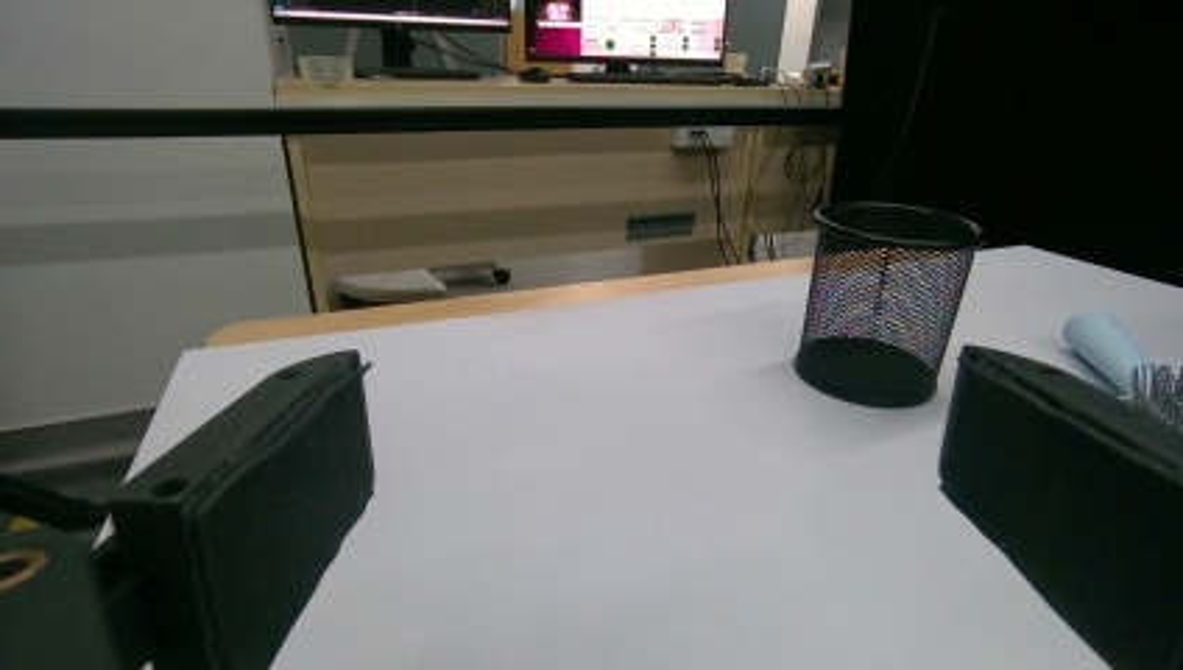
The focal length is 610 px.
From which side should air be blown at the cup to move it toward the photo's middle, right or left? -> right
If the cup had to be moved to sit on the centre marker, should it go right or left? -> left
